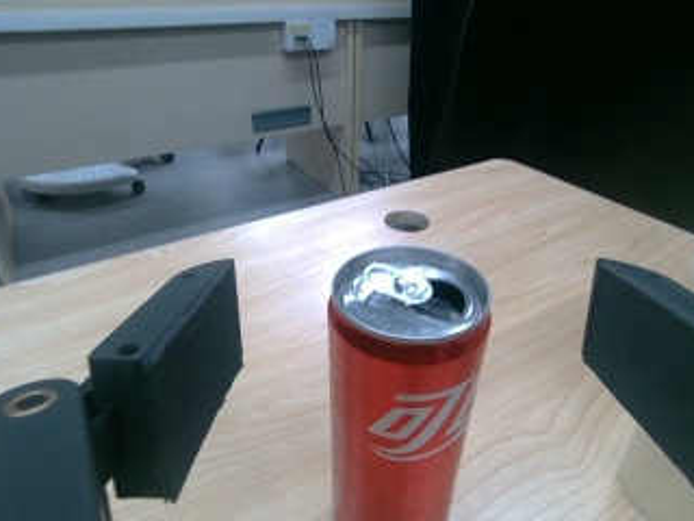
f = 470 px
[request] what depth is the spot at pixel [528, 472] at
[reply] 25.9 cm.
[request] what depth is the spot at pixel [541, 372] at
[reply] 32.3 cm.
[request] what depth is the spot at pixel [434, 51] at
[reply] 142.1 cm.
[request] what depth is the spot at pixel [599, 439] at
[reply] 27.6 cm.
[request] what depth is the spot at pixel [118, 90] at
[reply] 131.3 cm.
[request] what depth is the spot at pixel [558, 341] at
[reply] 34.9 cm.
